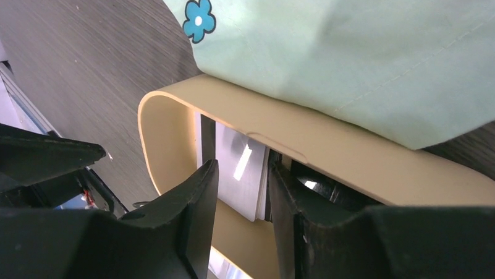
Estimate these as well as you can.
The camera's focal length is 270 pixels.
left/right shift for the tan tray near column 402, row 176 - right by 5.4 cm
